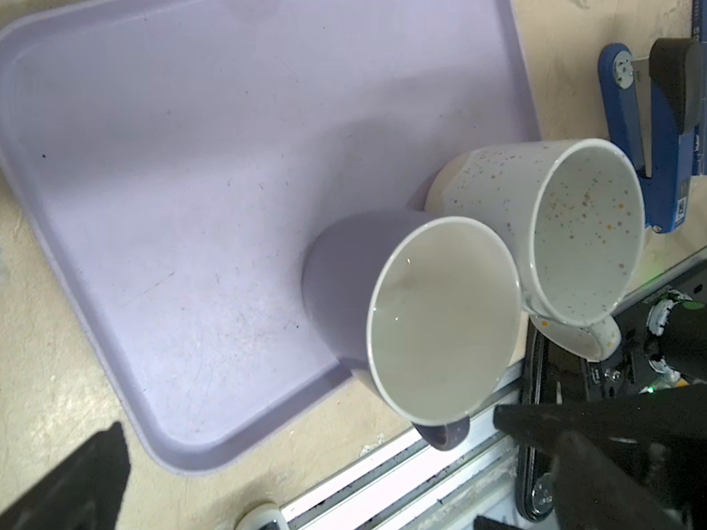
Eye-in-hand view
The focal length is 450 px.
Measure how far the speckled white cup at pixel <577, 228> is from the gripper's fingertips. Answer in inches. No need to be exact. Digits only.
9
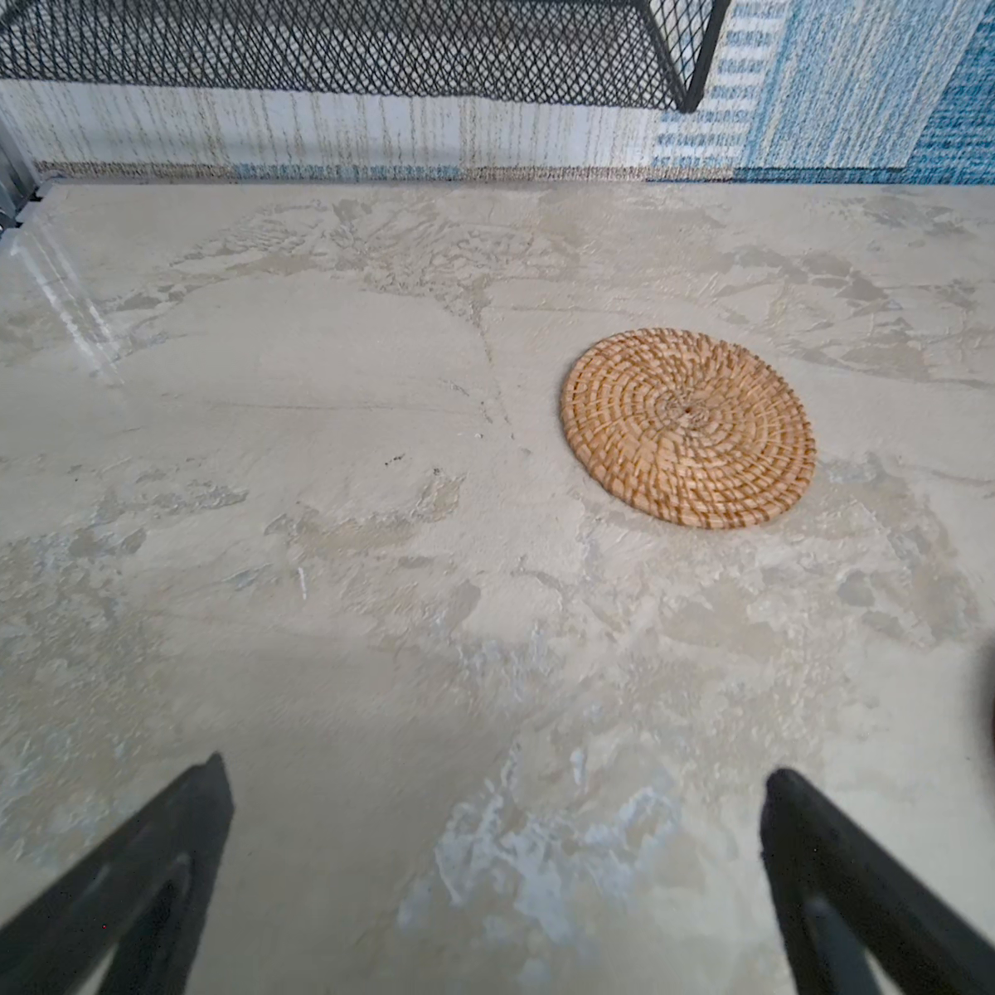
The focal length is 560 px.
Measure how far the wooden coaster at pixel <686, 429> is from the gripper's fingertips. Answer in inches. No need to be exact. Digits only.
7
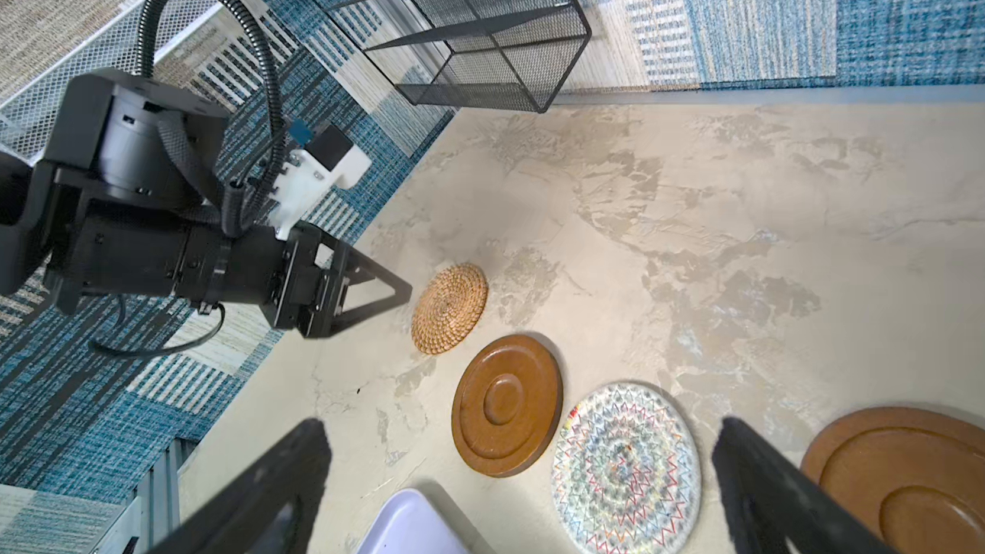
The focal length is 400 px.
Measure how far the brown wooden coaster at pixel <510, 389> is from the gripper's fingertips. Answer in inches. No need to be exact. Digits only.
11
